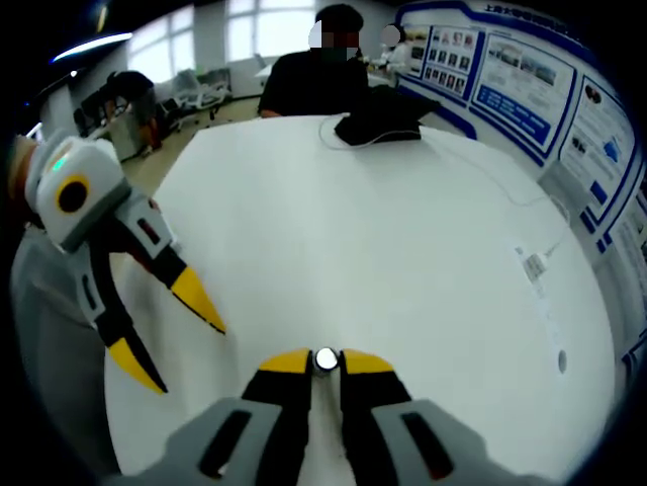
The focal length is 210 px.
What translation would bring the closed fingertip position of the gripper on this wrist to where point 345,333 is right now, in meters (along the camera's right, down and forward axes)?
(0.011, 0.009, 0.046)

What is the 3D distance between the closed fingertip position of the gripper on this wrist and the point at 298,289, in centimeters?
7.9

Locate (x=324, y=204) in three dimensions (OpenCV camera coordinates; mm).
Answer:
(-4, -59, 267)

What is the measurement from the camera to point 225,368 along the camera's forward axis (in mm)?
142

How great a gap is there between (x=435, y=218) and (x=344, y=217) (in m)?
0.13

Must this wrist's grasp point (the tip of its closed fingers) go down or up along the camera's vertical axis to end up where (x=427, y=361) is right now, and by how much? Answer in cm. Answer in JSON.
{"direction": "down", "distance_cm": 3.8}

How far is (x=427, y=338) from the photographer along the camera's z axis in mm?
170

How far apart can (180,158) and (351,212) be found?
37.4cm

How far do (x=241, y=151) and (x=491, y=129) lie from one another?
2.51m

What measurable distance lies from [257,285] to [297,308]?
45 mm

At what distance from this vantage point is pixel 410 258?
225 mm

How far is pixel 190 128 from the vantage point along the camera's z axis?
2.53m

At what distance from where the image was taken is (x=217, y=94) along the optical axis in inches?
65.99

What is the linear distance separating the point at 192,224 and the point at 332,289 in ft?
0.63

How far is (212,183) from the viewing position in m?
0.28

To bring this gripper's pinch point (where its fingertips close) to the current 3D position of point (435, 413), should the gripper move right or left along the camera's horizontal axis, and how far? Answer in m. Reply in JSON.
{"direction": "right", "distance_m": 0.029}

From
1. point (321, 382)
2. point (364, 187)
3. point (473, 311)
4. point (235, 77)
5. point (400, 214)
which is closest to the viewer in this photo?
point (321, 382)

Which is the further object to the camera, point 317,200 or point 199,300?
point 317,200

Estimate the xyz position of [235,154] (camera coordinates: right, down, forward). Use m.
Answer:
(-0.171, -0.178, 0.341)

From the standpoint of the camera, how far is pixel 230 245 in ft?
0.71

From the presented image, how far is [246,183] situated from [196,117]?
4193 millimetres

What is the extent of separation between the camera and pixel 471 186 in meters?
0.35

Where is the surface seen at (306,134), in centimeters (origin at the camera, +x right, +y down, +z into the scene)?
(-4.3, -24.7, 40.4)

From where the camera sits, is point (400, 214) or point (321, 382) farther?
point (400, 214)

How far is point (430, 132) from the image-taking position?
516 millimetres

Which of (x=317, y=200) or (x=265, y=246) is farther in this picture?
(x=317, y=200)

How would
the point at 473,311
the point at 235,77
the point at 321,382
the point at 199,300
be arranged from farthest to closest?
the point at 235,77, the point at 473,311, the point at 321,382, the point at 199,300
